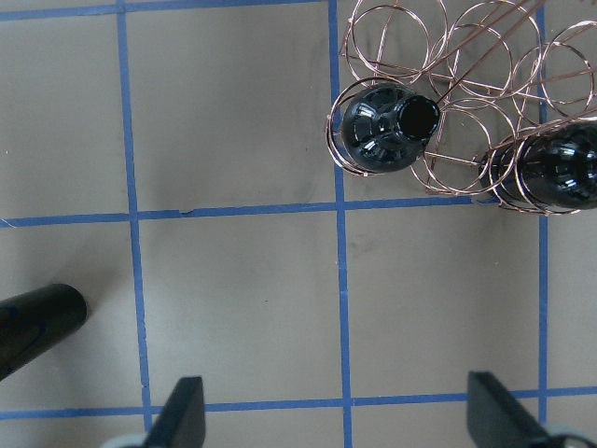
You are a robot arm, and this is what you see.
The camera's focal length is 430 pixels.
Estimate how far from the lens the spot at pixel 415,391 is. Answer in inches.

20.9 in

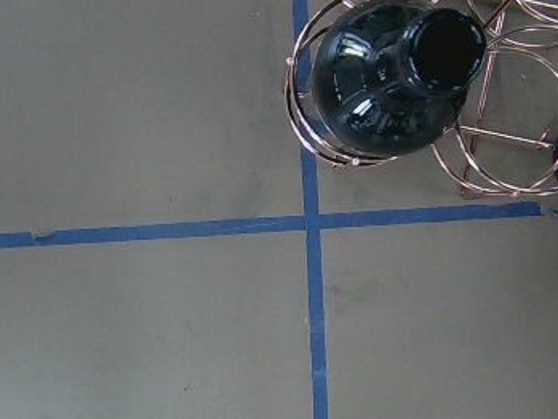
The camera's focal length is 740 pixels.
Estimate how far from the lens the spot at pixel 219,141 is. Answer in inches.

19.9 in

